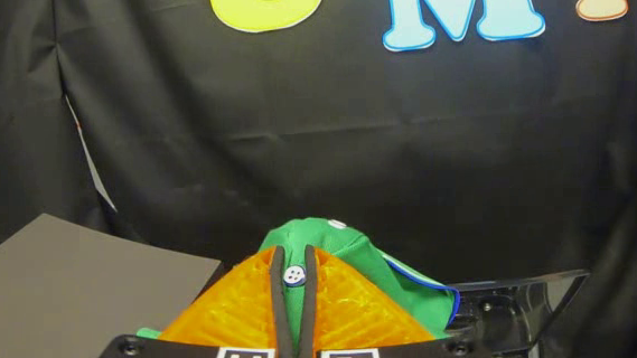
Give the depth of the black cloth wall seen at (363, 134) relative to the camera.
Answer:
About 84.5 cm.
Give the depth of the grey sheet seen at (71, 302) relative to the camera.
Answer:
About 35.1 cm.
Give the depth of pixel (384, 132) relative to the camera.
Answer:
About 83.1 cm.
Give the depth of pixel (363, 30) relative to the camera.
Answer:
About 73.3 cm.
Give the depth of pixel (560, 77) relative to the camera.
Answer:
About 68.9 cm.
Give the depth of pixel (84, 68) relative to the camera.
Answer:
About 81.1 cm.
